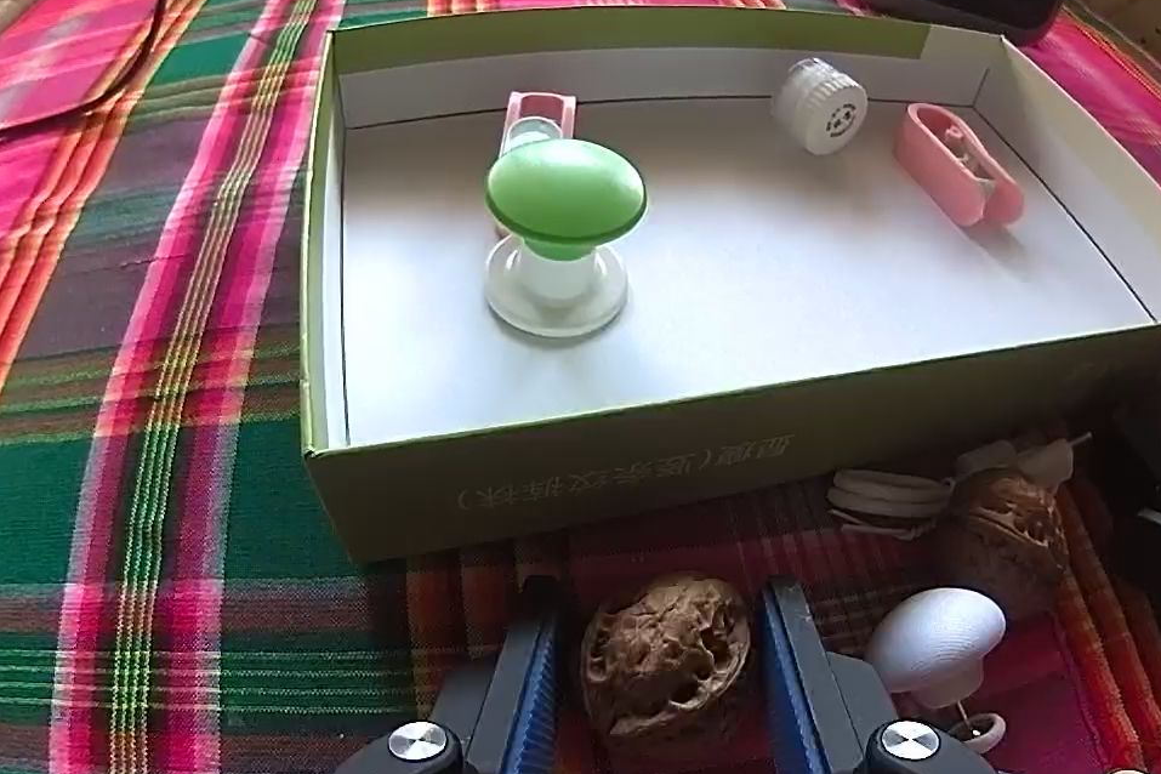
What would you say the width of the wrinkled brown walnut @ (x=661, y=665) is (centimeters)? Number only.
2.5
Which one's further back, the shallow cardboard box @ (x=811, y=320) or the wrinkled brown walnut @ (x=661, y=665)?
shallow cardboard box
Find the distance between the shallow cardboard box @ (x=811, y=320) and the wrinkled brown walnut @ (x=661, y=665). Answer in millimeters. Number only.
103
